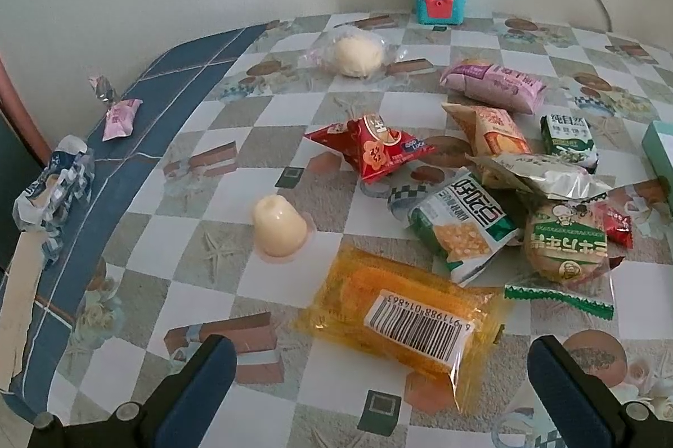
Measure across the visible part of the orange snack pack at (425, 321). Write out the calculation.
Actual size: about 9.8 cm
Edge pixels: (328, 272), (487, 353)
Size in pixels = sqrt((487 - 328)^2 + (353 - 272)^2) = 178 px
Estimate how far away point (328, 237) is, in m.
0.252
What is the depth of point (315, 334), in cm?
21.0
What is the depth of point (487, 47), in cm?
39.4
